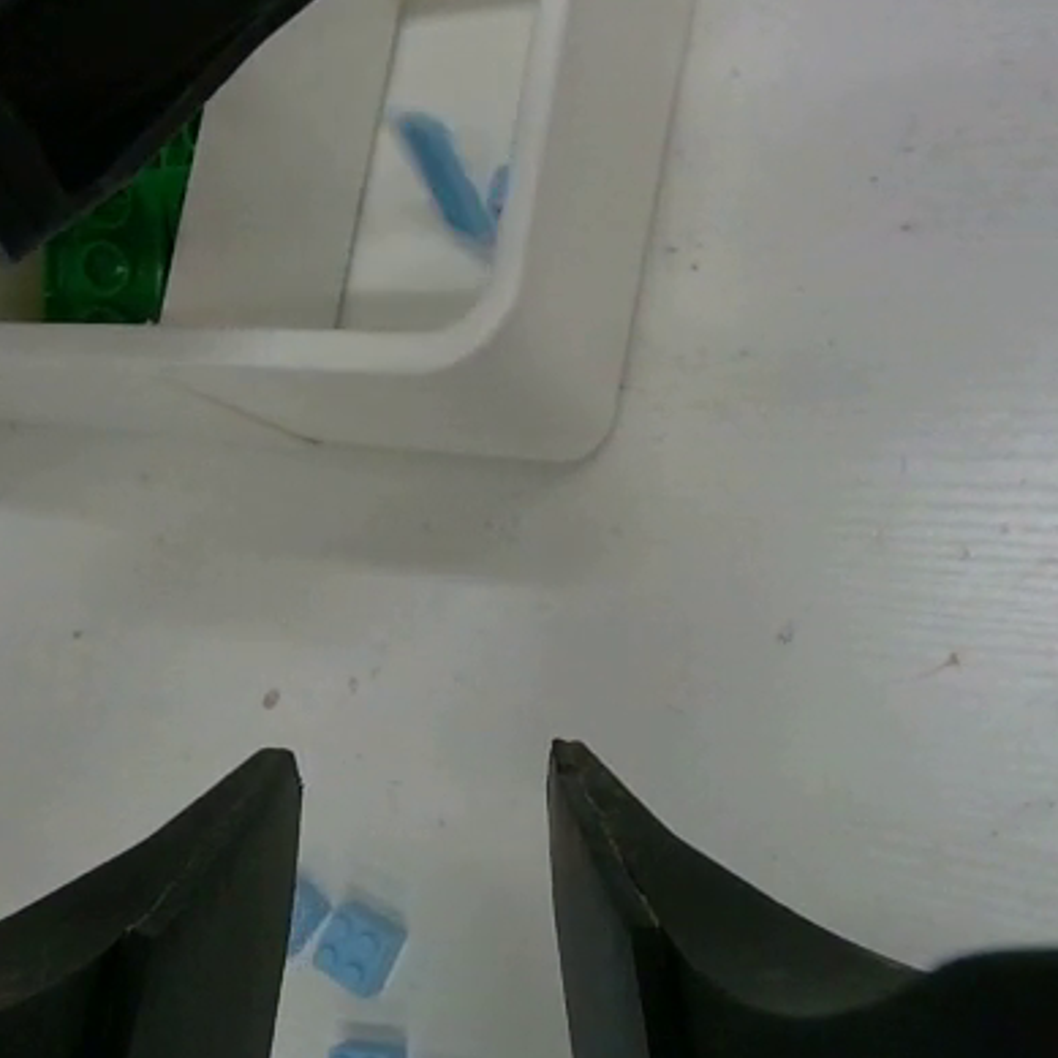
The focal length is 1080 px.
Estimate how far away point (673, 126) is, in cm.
25.1
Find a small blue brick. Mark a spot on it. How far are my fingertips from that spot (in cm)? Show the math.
Where the fingertips would meet: at (421, 769), depth: about 14.9 cm
Small blue brick: at (360, 942), depth: about 24.7 cm
Ahead = object depth - fingertip depth = 24.7 - 14.9 = 9.8 cm
Right of the fingertips: about -1.8 cm
Down from the fingertips: about 5.3 cm
Total distance = sqrt(ahead^2 + right^2 + down^2) = sqrt(9.8^2 + (-1.8)^2 + 5.3^2) = 11.3 cm
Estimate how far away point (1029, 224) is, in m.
0.217
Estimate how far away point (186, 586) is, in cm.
29.4
